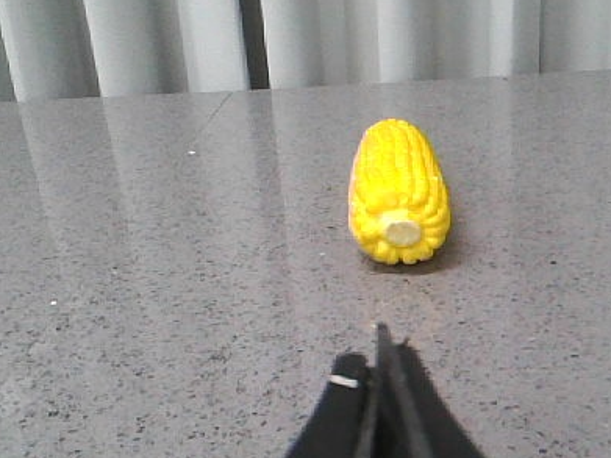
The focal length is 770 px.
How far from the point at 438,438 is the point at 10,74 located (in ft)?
2.647

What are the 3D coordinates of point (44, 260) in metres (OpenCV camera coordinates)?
(-0.139, 0.016, 0.428)

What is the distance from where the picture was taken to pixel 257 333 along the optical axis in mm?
338

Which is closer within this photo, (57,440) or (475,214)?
(57,440)

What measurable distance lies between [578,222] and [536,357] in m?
0.135

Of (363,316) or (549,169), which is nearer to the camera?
(363,316)

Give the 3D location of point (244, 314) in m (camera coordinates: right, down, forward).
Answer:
(-0.027, 0.039, 0.355)

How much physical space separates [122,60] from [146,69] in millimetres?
25

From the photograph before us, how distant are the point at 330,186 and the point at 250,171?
7.0cm

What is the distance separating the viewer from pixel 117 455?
27.4 centimetres

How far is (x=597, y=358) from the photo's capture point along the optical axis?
29.4 cm

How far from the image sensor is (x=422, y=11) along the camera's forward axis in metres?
0.722

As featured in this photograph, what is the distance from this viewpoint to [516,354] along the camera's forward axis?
0.995ft

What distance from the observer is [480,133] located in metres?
0.572

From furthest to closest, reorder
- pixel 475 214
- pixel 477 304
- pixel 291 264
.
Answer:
pixel 475 214 > pixel 291 264 > pixel 477 304

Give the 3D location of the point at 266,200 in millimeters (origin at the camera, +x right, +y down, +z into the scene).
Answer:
(-24, -18, 485)

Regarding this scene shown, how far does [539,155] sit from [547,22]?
27.1 cm

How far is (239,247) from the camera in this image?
1.383 ft

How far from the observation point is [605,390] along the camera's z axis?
0.906ft

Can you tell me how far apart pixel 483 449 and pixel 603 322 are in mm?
96

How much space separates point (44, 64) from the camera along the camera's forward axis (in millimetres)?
794

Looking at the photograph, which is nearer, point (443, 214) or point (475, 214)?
point (443, 214)

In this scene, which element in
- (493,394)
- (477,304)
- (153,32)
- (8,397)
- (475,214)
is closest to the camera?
(493,394)
